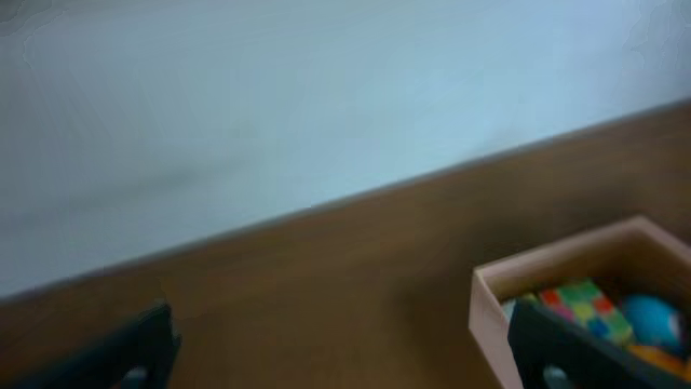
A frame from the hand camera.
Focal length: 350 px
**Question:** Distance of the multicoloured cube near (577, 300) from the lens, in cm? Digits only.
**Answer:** 34.0

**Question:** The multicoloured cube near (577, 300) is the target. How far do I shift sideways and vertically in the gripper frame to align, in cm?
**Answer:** right by 22.6 and down by 17.0

